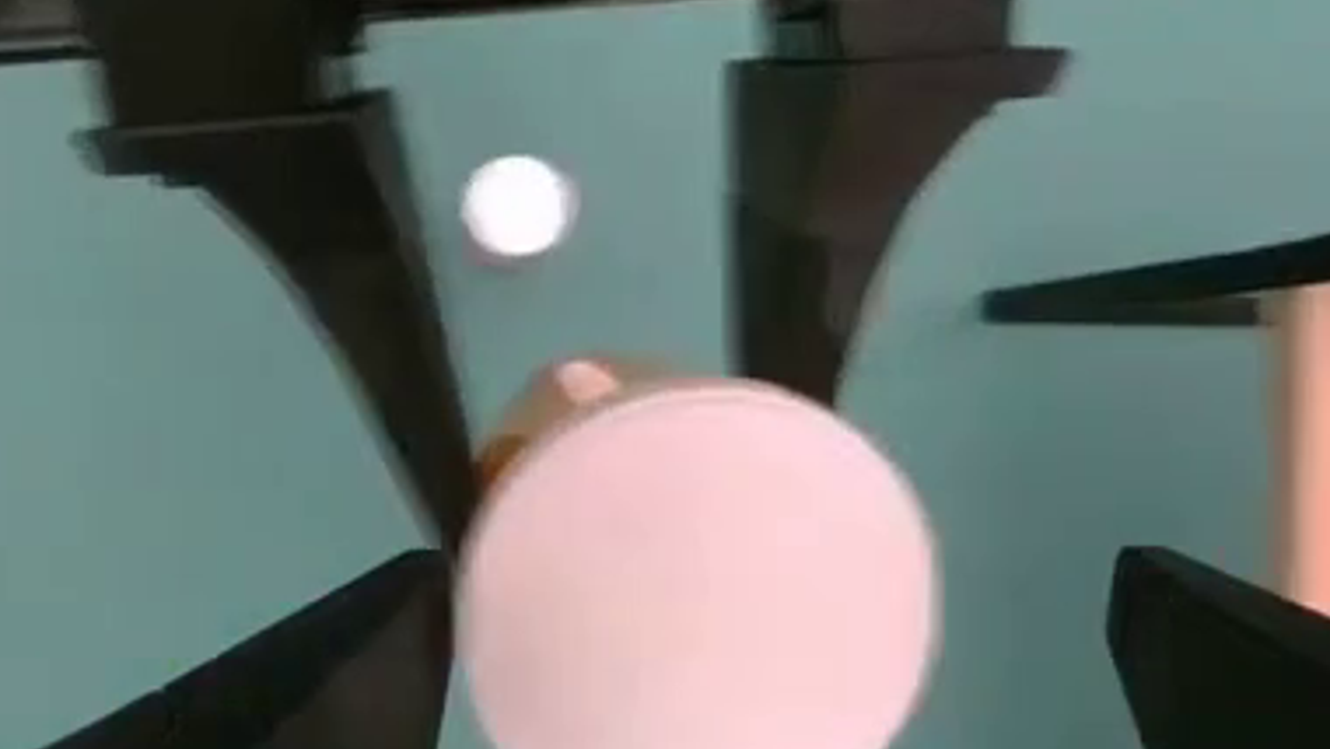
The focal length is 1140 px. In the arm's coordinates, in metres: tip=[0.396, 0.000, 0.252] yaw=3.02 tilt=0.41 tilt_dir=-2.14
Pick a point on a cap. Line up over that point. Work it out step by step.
Cap: pixel (698, 614)
Going straight down, the gripper lands at: (734, 565)
Offset right in the picture ≈ -0.004 m
Offset up in the picture ≈ -0.006 m
Picture right, in the arm's axes = (cos(yaw), sin(yaw)) = (cos(3.02), sin(3.02)) = (-0.993, 0.121)
Picture up, in the arm's axes = (-sin(yaw), cos(yaw)) = (-0.121, -0.993)
Move = offset right × picture right + offset up × picture up = -0.004 × (-0.993, 0.121) + (-0.006) × (-0.121, -0.993) = (0.005, 0.005) m
Target = tip + move = (0.396, 0.000) + (0.005, 0.005) = (0.401, 0.005) m
Distance to move = √(0.005² + 0.005²) = 0.007 m
Lined up to begin with (within 0.02 m)? 0.007 < 0.02, so yes
